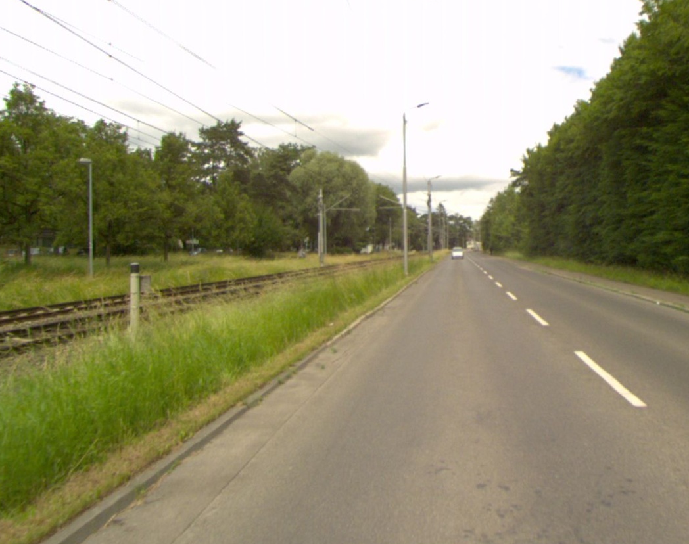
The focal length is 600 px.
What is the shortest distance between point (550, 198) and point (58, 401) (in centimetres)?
4789

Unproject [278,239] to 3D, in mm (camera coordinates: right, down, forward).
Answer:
(-7036, -3853, 73219)

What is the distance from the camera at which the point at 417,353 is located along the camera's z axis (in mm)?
9642

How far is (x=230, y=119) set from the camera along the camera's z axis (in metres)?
79.0

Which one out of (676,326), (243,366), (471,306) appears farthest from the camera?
(471,306)

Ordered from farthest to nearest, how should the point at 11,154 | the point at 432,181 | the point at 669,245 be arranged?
the point at 432,181 → the point at 11,154 → the point at 669,245

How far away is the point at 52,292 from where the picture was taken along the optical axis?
24635 mm

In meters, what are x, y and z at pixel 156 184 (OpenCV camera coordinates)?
(-11.49, -5.67, 40.94)

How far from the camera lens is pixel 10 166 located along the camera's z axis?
31.1 meters

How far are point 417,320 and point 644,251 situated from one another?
61.9 feet

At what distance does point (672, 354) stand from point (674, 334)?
230 cm

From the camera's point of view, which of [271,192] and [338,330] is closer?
[338,330]

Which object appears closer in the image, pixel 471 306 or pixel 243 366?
pixel 243 366

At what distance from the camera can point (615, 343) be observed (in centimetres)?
942

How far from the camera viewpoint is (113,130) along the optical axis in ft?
135

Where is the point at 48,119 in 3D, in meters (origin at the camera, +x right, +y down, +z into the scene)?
(-14.71, -7.90, 33.86)

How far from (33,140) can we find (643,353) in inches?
1364

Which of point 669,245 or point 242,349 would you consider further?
point 669,245

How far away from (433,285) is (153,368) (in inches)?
807

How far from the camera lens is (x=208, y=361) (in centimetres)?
754

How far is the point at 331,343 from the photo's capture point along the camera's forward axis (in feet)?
35.0

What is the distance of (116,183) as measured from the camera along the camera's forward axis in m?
41.2

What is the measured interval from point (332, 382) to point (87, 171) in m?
31.3
